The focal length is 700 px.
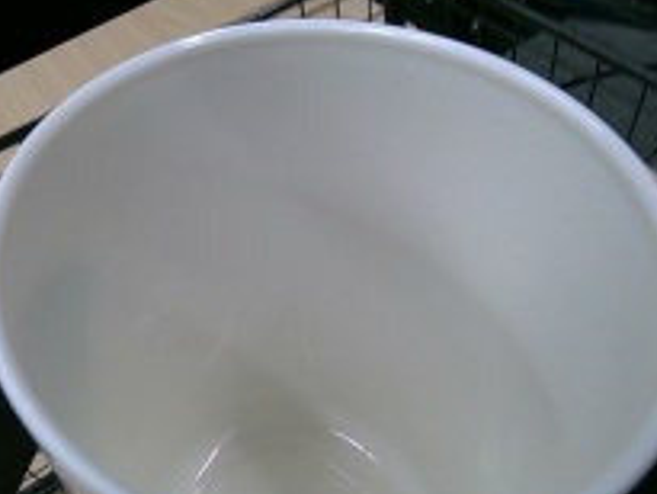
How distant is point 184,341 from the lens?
0.10m

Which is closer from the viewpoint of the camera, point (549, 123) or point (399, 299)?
point (549, 123)

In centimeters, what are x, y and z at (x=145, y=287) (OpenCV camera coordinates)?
(-2.4, 0.5, 9.1)

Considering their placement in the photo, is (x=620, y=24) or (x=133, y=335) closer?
(x=133, y=335)

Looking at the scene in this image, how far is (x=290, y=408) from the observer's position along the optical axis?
127 millimetres

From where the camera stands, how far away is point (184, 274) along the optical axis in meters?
0.10

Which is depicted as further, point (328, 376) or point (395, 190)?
point (328, 376)

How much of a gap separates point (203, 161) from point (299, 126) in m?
0.01

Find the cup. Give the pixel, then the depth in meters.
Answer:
(325, 332), 0.114 meters

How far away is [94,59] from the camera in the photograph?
466 millimetres

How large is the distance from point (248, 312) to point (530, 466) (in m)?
0.04

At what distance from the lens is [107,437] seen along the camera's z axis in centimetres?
8.9

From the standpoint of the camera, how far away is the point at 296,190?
0.302 ft

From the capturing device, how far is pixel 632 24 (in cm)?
151.5

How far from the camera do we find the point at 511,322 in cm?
9.0

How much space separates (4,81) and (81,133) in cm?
44.7

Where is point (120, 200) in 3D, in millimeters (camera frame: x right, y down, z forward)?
(-25, -5, 80)

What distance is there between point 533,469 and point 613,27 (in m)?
1.61
